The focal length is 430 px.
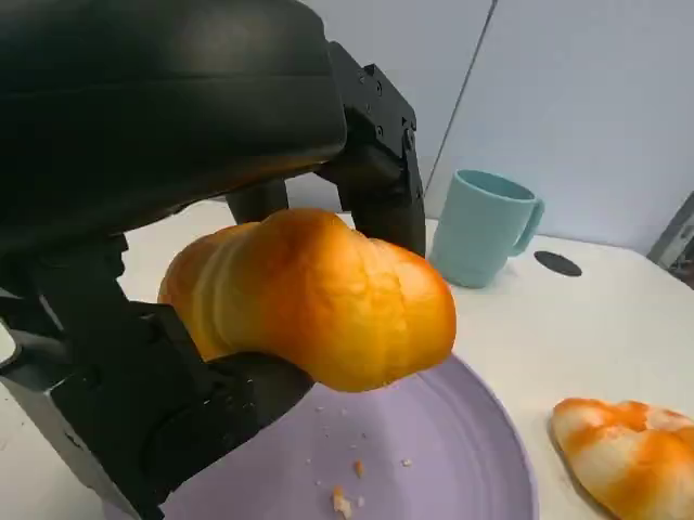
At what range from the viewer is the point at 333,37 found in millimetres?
408

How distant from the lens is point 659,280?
55.7 centimetres

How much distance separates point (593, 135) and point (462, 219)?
0.25m

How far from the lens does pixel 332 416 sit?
0.24m

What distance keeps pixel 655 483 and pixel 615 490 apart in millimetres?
18

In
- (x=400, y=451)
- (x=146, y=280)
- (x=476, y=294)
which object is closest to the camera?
(x=400, y=451)

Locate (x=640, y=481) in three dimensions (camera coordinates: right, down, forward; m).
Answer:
(0.140, 0.108, 0.205)

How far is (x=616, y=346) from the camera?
15.35 inches

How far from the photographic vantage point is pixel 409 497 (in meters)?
0.21

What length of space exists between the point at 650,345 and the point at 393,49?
38.2 cm

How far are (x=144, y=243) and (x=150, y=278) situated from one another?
0.06 metres

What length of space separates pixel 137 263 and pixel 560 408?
12.64 inches

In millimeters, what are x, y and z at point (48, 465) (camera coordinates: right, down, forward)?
(-139, 93, 192)

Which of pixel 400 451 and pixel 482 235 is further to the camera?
pixel 482 235

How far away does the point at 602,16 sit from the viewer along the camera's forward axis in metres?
0.42

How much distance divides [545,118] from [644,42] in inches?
4.58

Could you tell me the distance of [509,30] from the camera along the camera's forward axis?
0.42 metres

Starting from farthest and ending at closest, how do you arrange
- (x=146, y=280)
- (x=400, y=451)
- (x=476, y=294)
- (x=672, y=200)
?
(x=672, y=200) > (x=476, y=294) > (x=146, y=280) > (x=400, y=451)

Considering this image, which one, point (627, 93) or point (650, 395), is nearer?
point (650, 395)

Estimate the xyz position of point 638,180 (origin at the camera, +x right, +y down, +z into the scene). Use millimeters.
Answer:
(371, -107, 550)

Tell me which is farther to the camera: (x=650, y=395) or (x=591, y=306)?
(x=591, y=306)

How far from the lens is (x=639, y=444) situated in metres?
0.22

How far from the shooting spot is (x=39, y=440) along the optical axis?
202mm
